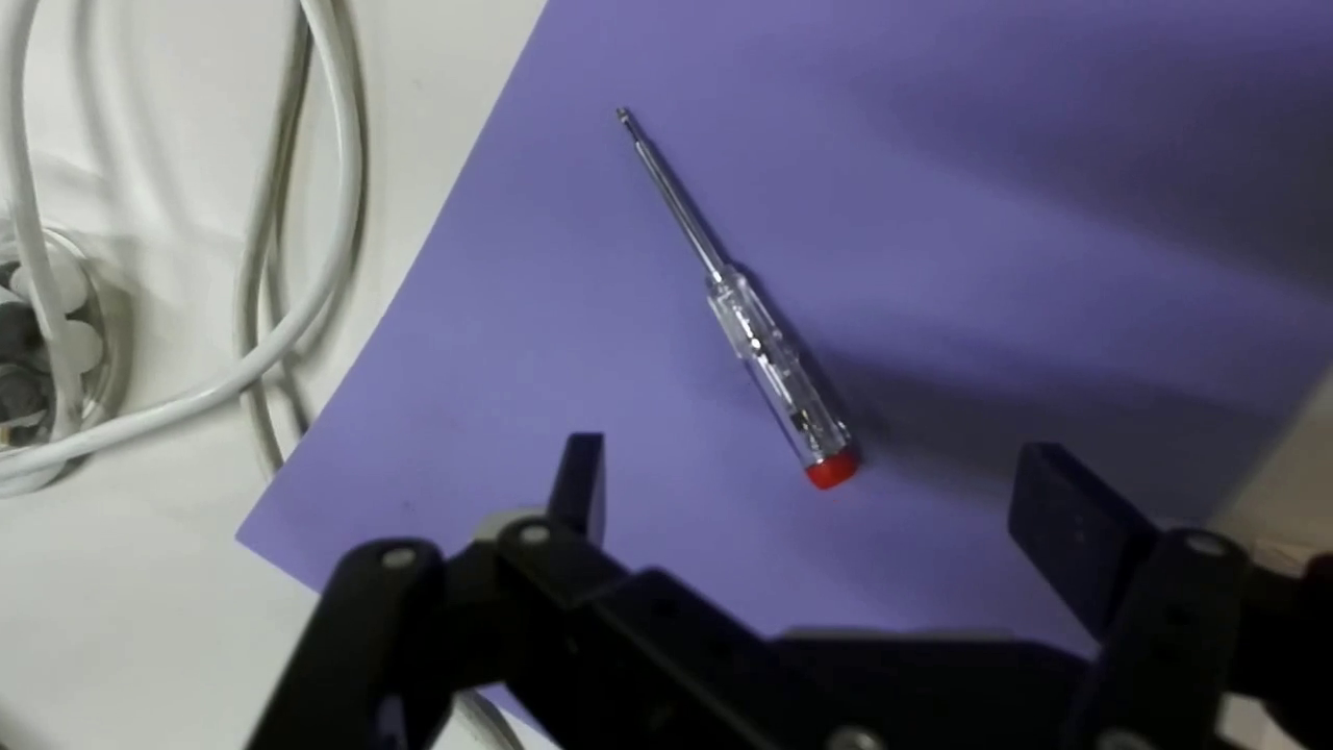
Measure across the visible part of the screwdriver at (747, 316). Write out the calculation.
Real size ≈ 14.0 cm
Edges: (624, 107), (844, 480)
Size in the image = sqrt((844 - 624)^2 + (480 - 107)^2) = 433 px
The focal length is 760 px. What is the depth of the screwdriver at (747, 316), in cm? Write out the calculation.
Depth = focal length * real size / size in the image = 760 * 14.0 / 433 = 24.6 cm
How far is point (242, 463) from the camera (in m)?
0.303
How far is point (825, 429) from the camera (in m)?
0.233
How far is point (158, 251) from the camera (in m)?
0.306
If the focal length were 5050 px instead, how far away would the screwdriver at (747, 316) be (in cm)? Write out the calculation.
Depth = focal length * real size / size in the image = 5050 * 14.0 / 433 = 163.3 cm
